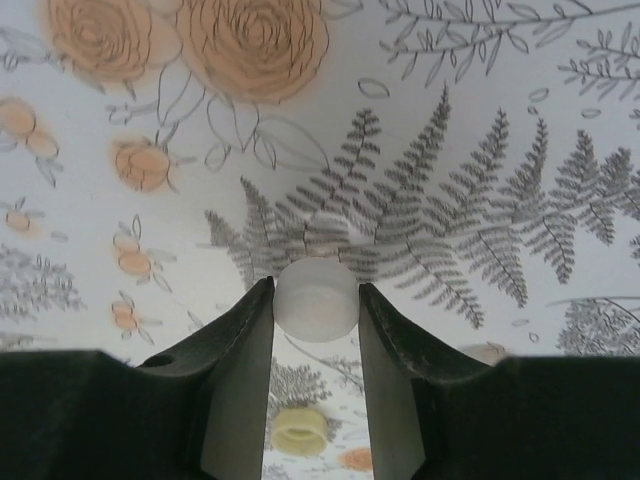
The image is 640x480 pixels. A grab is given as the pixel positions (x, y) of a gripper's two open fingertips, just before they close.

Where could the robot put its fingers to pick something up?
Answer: [[237, 427], [365, 432]]

